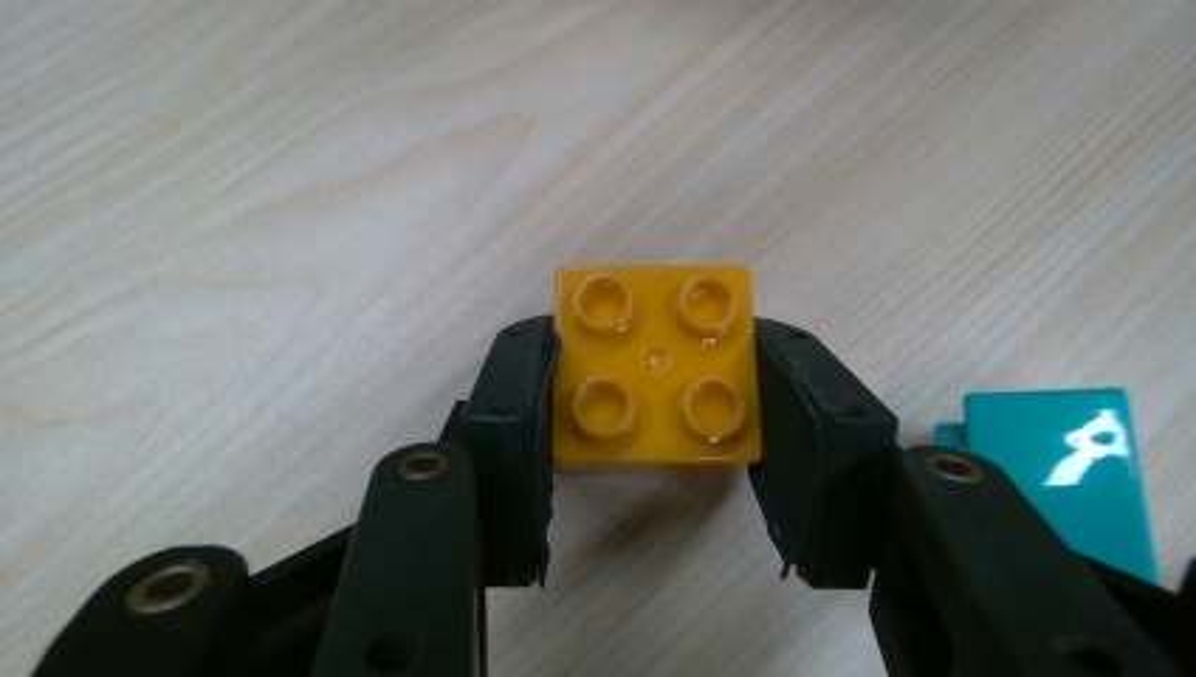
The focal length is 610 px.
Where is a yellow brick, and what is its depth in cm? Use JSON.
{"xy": [653, 385], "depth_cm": 8.8}
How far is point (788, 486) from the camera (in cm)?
8.0
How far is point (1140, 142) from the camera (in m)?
0.135
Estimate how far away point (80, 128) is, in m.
0.137
